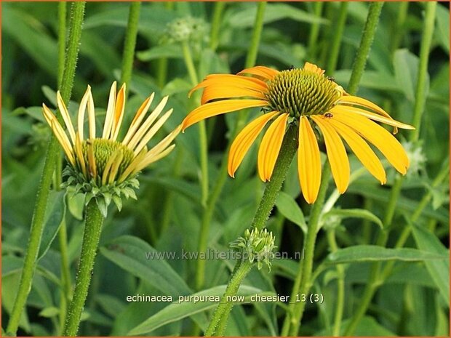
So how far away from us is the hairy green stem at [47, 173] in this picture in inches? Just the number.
20.9

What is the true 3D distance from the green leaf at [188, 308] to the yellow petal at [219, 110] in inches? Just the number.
4.1

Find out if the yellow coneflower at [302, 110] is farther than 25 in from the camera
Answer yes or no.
no

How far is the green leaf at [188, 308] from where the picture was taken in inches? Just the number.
20.4

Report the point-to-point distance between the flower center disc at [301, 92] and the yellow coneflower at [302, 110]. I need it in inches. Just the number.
0.4

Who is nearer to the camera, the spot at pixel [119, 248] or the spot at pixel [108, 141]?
spot at pixel [108, 141]

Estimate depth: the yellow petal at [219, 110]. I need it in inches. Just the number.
18.3

